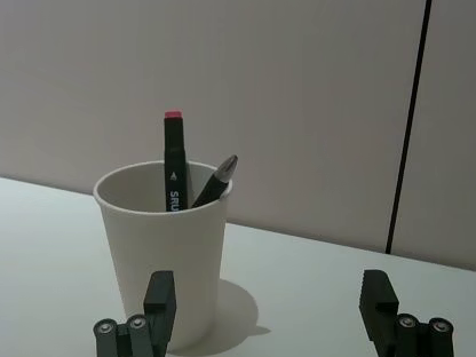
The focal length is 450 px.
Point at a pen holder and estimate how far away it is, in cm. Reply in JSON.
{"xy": [150, 238], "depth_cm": 26.1}
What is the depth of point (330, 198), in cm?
43.5
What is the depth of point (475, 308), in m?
0.36
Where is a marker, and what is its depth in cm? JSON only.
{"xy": [175, 160], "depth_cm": 31.4}
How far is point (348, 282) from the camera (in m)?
0.39
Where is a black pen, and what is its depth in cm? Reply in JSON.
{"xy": [219, 181], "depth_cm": 26.9}
